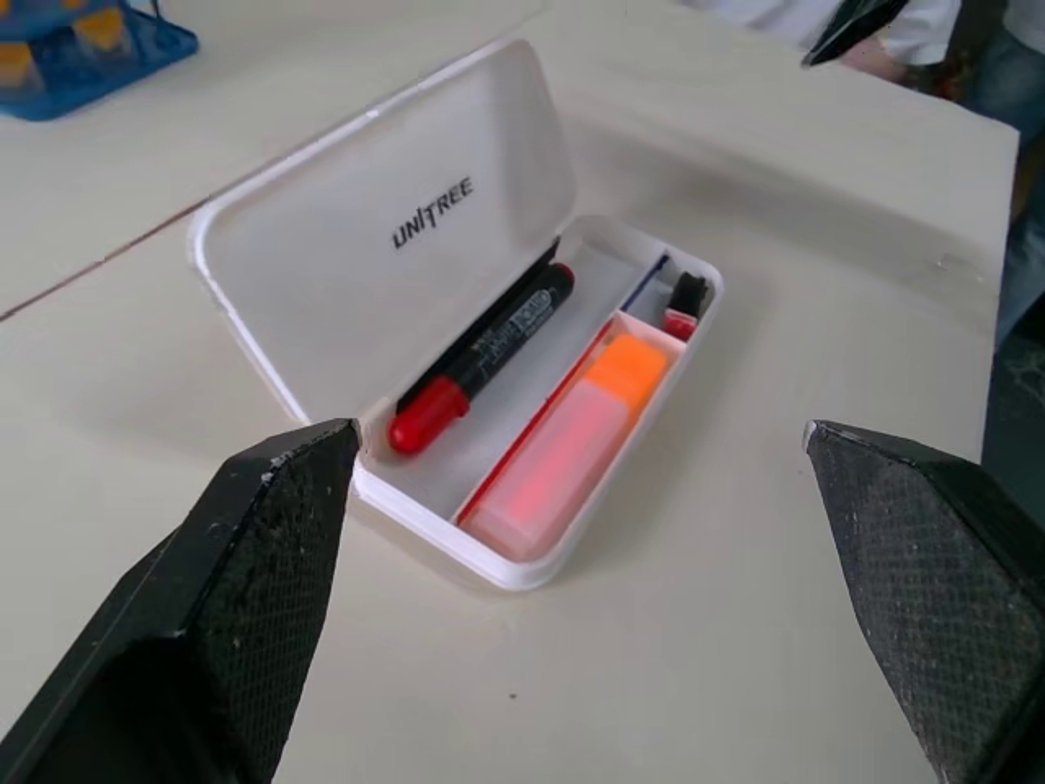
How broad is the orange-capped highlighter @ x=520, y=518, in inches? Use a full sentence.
In reality, the orange-capped highlighter @ x=520, y=518 is 1.2 in wide.

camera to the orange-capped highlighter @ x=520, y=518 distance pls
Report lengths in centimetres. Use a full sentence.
The orange-capped highlighter @ x=520, y=518 is at a depth of 22.9 cm.

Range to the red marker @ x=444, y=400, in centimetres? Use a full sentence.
The distance from the camera to the red marker @ x=444, y=400 is 24.9 cm.

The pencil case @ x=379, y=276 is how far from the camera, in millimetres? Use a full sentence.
In camera coordinates, the pencil case @ x=379, y=276 has a depth of 239 mm.

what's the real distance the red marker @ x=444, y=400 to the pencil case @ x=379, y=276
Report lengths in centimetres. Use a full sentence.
The direct distance between the red marker @ x=444, y=400 and the pencil case @ x=379, y=276 works out to 5.3 cm.

